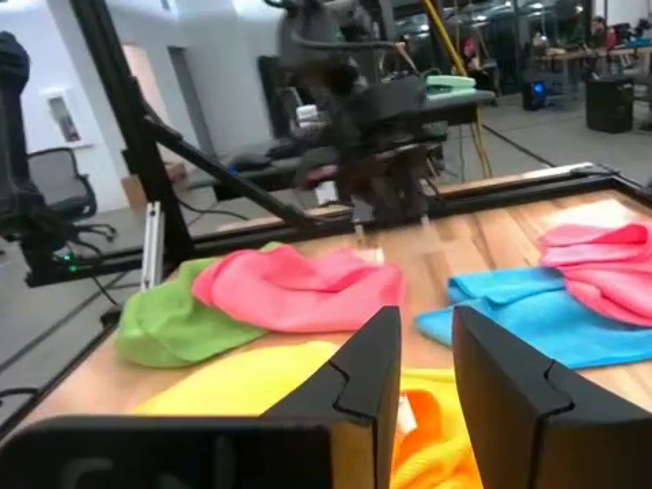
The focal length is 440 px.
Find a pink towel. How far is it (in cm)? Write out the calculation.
Position in the image: (287, 292)
Opposite edges: (195, 282), (402, 297)
Size in the image = sqrt((402 - 195)^2 + (297 - 282)^2) = 208 px
Real size: about 22.8 cm
Depth = focal length * real size / size in the image = 440 * 22.8 / 208 = 48.2 cm
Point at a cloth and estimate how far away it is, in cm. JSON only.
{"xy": [519, 296], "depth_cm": 41.3}
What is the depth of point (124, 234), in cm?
372.9
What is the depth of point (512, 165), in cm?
380.3
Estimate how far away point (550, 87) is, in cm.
528.9
